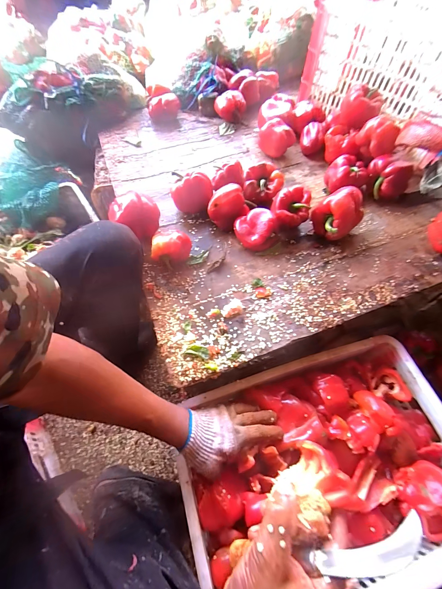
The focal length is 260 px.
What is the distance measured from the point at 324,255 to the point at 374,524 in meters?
0.505

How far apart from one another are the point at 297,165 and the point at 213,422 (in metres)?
0.733

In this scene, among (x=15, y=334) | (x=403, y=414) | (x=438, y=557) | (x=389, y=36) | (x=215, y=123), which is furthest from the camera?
(x=215, y=123)

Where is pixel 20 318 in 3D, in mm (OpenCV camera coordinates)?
(-182, 21, 237)

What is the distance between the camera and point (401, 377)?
22.27 inches

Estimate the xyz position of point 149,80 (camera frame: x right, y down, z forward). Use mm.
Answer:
(-295, -887, 1077)

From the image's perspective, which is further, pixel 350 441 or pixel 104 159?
pixel 104 159

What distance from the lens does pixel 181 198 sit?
62.9 cm

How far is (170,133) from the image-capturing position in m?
0.848

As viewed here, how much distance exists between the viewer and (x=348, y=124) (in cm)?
72.7

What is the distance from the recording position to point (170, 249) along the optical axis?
0.513 m

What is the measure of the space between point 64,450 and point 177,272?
0.595 meters

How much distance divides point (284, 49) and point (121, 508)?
5.077ft

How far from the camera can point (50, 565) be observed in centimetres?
29.3

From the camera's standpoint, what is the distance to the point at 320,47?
2.504 feet

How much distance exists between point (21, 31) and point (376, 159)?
144.1 cm

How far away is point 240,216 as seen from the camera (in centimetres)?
60.0

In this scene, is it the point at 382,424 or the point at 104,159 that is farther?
the point at 104,159

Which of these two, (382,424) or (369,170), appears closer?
(382,424)

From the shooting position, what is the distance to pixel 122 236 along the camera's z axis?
1.589ft

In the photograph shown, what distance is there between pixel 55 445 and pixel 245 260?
2.354 ft

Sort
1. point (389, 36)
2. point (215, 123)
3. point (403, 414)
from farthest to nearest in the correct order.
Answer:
point (215, 123) → point (389, 36) → point (403, 414)

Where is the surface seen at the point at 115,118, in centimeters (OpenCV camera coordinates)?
(-36.5, -60.7, 89.9)
